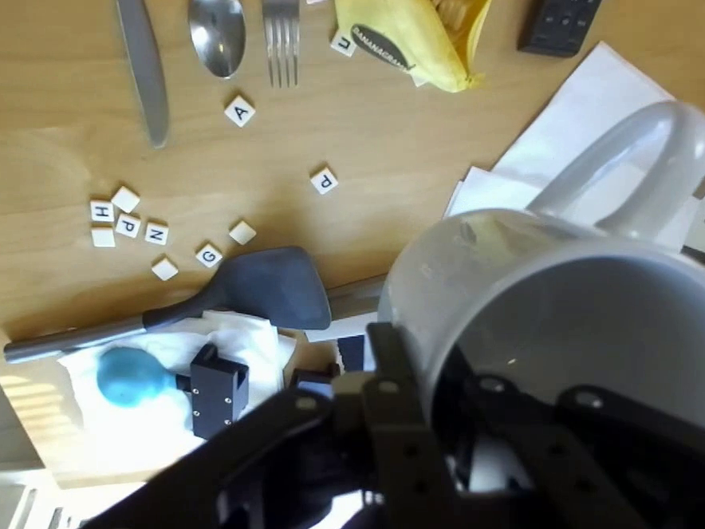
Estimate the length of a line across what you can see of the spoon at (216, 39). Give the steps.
Real size ≈ 4.0 cm
Opposite edges: (191, 39), (245, 39)
Size in the image = 245 − 191 = 54 px
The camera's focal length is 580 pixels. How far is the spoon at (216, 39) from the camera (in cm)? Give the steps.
Distance = focal length × real size / size in the image = 580 × 4.0 / 54 = 43.0 cm
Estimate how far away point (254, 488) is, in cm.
10.0
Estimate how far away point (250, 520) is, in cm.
10.1
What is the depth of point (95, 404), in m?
0.641
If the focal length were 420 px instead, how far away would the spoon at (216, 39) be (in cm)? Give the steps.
Distance = focal length × real size / size in the image = 420 × 4.0 / 54 = 31.1 cm
